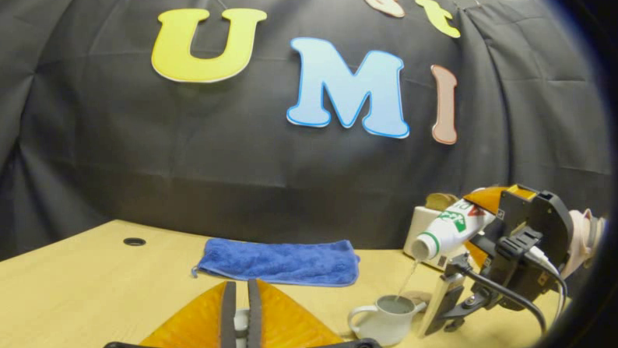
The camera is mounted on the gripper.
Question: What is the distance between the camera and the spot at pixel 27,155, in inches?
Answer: Approx. 15.2 in

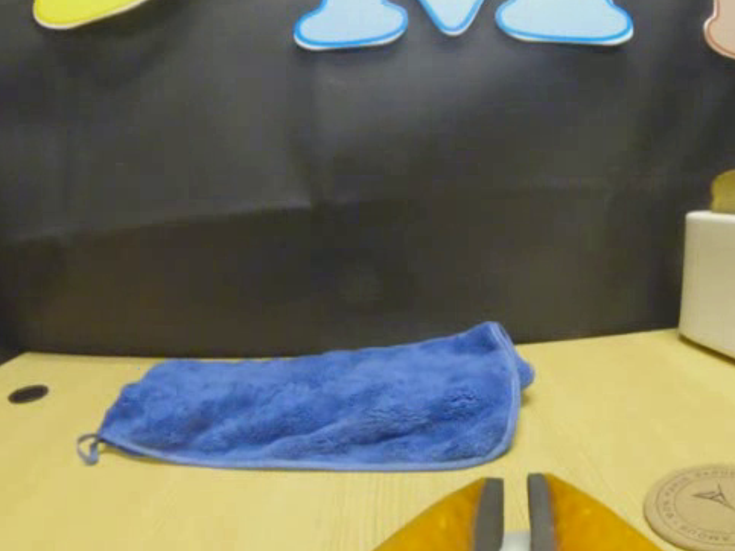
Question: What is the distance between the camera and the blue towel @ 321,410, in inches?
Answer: Approx. 15.0 in

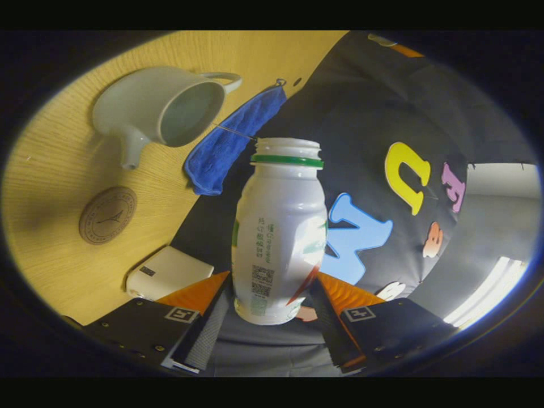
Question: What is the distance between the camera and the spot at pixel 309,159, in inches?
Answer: Approx. 3.5 in

